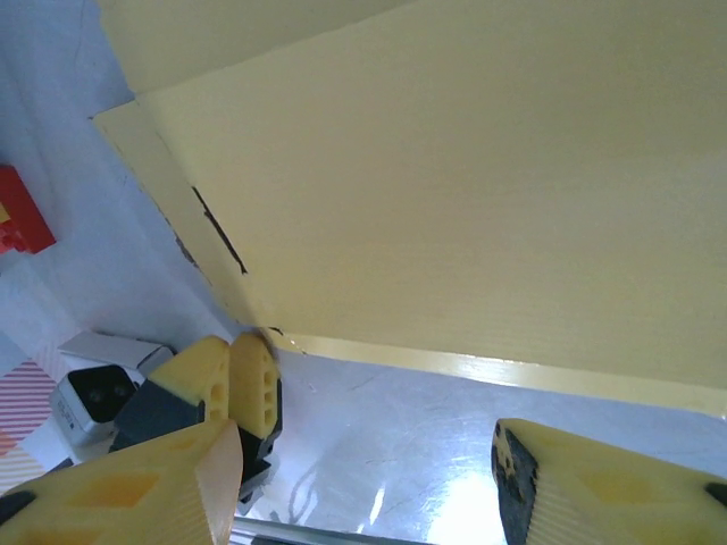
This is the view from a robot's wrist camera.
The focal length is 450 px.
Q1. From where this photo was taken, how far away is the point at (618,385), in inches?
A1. 6.8 in

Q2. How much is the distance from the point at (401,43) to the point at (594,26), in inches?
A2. 2.1 in

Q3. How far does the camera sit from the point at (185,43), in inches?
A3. 6.8 in

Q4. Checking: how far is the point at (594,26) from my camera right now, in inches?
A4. 4.5 in

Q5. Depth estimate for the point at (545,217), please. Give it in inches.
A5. 5.8 in

